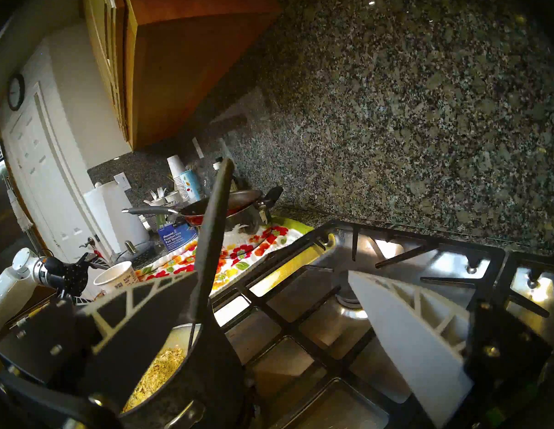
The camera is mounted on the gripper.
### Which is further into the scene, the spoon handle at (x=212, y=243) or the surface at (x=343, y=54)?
surface at (x=343, y=54)

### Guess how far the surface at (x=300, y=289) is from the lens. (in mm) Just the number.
316

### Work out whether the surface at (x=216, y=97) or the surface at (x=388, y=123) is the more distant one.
surface at (x=216, y=97)

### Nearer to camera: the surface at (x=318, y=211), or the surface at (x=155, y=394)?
surface at (x=155, y=394)

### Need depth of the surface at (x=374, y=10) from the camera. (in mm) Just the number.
266

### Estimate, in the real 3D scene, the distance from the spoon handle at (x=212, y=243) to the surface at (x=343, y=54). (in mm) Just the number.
380

